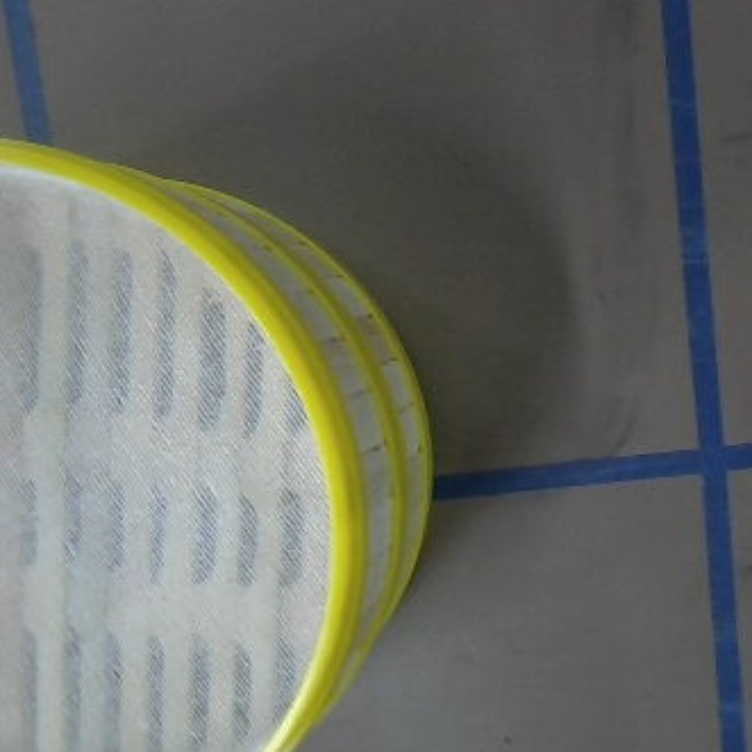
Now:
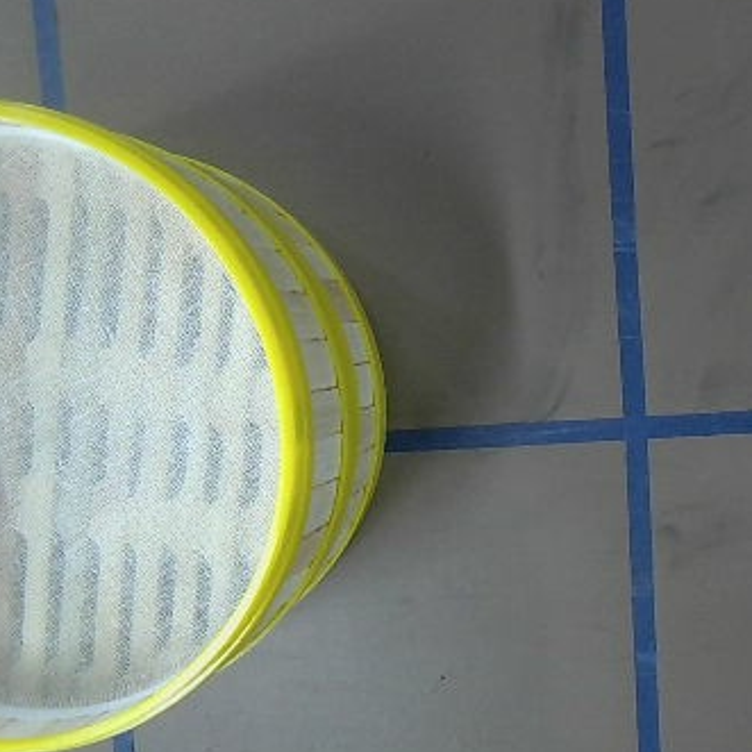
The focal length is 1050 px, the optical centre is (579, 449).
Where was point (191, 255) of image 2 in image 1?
[212, 303]
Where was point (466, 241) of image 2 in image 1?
[514, 260]
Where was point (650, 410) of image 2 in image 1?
[729, 439]
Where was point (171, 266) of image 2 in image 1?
[189, 317]
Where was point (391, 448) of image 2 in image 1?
[439, 496]
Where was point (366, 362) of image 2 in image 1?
[410, 405]
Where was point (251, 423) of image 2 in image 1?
[290, 493]
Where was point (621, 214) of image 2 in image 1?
[688, 220]
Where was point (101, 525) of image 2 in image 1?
[121, 617]
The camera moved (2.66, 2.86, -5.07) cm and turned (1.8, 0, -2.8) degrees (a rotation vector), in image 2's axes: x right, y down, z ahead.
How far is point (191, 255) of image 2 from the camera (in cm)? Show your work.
Match in image 1: (212, 303)
Lens distortion: small
Without the rotation = (212, 303) rotated by (-1.8, 0, 2.8) degrees = (220, 319)
Shift in y = 319 − 255 = 64 px
Pixels from centre = 319 − 449 = -130 px
Depth = (focal length × move down − pixels from centre × move ahead) / shift = (1050 × 2.86 − (-130) × (-5.07)) / 64 = (3003 − 659.1) / 64 = 2343.9 / 64 = 36.6 cm
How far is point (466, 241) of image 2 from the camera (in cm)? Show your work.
Match in image 1: (514, 260)
Lens distortion: small
Without the rotation = (514, 260) rotated by (-1.8, 0, 2.8) degrees = (523, 291)
Shift in x = 523 − 466 = 57 px
Pixels from centre = 523 − 579 = -56 px
Depth = (focal length × move right − pixels from centre × move ahead) / shift = (1050 × 2.66 − (-56) × (-5.07)) / 57 = (2793 − 283.92) / 57 = 2509.08 / 57 = 44.0 cm
